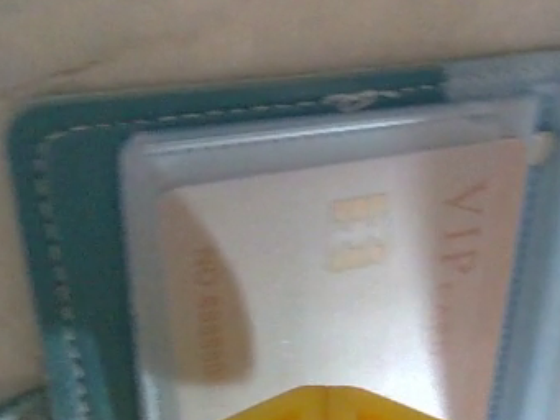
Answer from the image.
Checking the pink VIP credit card near x=332, y=260 against the spot at pixel x=96, y=35, the farther from the camera turns out to be the pink VIP credit card near x=332, y=260.
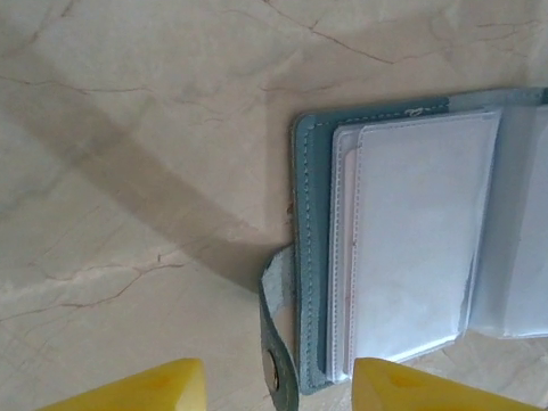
Checking the spot at pixel x=164, y=400 against the open card holder near x=428, y=245, the farther from the camera turns out to be the open card holder near x=428, y=245.
